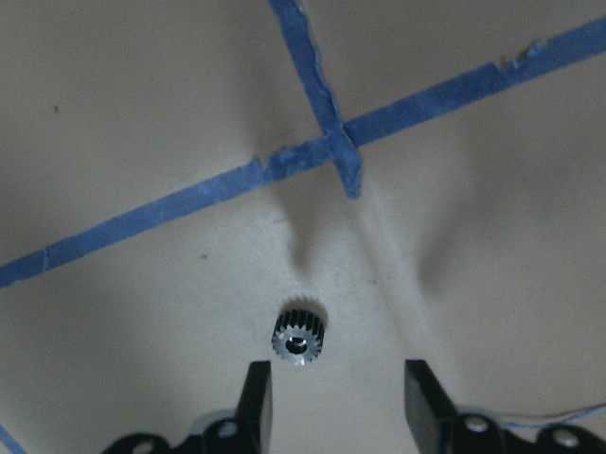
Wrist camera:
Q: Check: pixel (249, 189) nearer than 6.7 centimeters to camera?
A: no
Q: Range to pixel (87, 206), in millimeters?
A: 178 millimeters
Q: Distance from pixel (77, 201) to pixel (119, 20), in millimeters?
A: 74 millimeters
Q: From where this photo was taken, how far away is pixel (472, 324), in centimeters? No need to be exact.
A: 18 centimeters
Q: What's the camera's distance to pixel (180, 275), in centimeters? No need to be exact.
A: 19 centimeters
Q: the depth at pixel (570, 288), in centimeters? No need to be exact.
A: 17 centimeters
